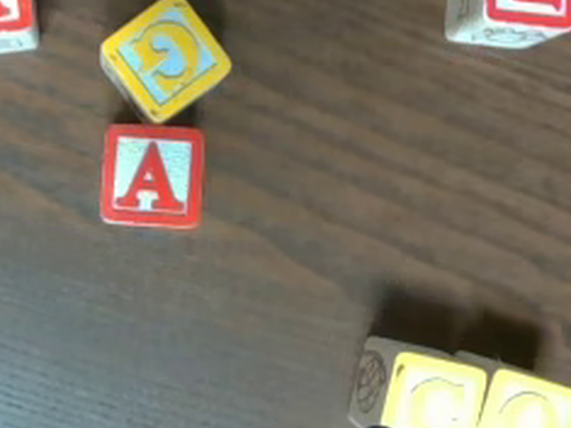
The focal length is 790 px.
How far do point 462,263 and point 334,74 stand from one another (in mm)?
80

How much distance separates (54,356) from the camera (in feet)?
0.851

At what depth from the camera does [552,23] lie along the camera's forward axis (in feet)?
0.872

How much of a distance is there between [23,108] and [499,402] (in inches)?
7.08

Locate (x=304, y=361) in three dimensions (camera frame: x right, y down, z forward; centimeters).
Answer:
(0.5, 5.0, 27.9)

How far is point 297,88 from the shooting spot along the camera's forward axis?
27.8cm

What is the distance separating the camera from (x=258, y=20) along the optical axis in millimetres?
274

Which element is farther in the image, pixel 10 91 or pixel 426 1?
pixel 426 1

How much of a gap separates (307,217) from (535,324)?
0.090 meters

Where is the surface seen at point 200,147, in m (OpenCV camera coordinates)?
(-0.026, -0.020, 0.240)

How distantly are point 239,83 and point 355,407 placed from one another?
0.117 metres

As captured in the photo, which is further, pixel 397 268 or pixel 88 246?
pixel 397 268

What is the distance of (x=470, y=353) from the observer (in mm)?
291

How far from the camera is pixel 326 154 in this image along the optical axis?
0.280m

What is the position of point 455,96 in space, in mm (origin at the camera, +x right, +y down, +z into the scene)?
(58, -42, 291)

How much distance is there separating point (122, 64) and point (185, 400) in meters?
0.115

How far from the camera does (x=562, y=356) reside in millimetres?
301

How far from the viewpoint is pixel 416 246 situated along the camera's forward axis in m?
0.288

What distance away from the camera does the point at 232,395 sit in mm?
274

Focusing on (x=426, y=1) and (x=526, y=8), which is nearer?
(x=526, y=8)
